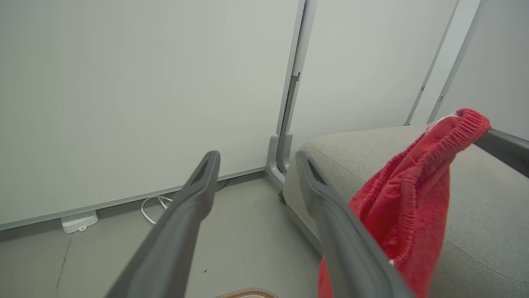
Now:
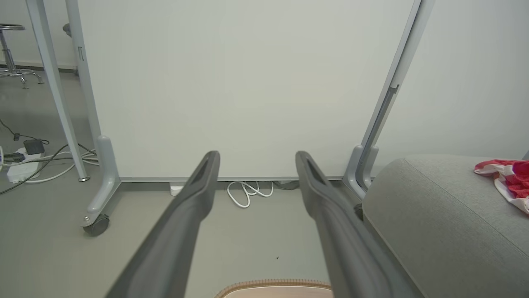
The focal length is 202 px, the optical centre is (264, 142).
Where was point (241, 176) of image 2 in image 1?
[158, 190]
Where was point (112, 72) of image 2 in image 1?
out of view
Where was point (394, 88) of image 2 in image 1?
[296, 76]
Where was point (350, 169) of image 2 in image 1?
[270, 158]
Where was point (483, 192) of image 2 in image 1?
[374, 163]
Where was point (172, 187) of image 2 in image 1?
[65, 223]
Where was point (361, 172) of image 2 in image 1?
[281, 159]
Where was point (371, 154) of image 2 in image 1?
[287, 140]
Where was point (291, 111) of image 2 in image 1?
[197, 110]
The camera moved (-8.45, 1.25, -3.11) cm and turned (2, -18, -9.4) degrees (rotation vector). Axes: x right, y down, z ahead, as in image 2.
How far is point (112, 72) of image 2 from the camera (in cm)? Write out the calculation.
Same point in image 1: out of view, so can't triangulate
Depth by eye ≈ 56.1 cm
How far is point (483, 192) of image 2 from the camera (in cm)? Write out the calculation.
Same point in image 1: (374, 163)
Lens distortion: too large to triangulate
Depth by eye ≈ 41.4 cm
